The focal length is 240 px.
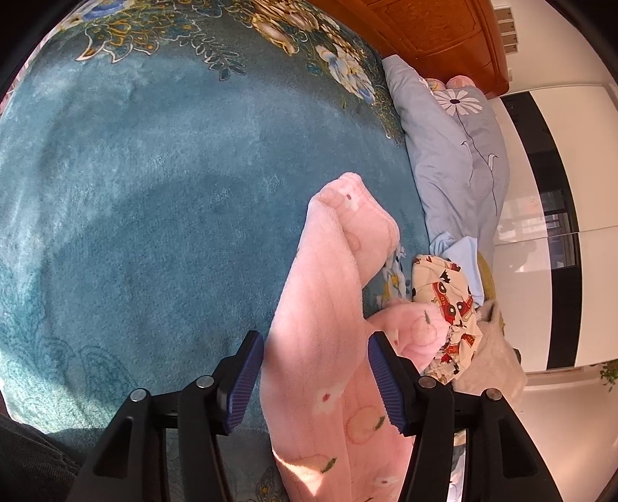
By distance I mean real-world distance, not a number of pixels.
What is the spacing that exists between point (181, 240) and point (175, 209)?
0.024m

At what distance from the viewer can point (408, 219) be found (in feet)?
1.503

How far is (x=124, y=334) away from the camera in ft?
0.372

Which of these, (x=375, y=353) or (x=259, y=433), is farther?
(x=259, y=433)

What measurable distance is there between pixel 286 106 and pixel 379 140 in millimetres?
248

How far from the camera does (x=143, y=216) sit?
13.7 cm

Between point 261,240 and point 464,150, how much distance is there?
58.9 cm

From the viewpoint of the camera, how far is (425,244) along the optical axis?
50.1 cm

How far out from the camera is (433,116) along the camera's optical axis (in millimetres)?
494

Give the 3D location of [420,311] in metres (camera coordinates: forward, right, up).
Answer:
(0.271, 0.141, -0.075)

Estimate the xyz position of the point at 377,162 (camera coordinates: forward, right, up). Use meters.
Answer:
(0.409, 0.125, 0.165)

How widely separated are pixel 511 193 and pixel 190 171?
6.121ft

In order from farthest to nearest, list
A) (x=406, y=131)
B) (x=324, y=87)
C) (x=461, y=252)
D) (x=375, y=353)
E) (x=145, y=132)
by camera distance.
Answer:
1. (x=406, y=131)
2. (x=461, y=252)
3. (x=324, y=87)
4. (x=145, y=132)
5. (x=375, y=353)

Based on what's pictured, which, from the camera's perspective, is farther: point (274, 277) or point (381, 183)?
point (381, 183)

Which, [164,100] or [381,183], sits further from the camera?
[381,183]

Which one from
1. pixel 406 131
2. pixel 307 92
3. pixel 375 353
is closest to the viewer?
pixel 375 353

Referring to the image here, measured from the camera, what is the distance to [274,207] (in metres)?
0.225

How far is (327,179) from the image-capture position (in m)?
0.293

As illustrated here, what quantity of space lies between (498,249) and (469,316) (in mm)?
1367

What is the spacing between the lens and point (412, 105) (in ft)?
1.710

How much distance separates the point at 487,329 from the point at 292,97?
0.606 meters

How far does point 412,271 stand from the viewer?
42.0 cm

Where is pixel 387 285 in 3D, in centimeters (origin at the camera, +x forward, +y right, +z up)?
(35.2, 12.2, -5.2)
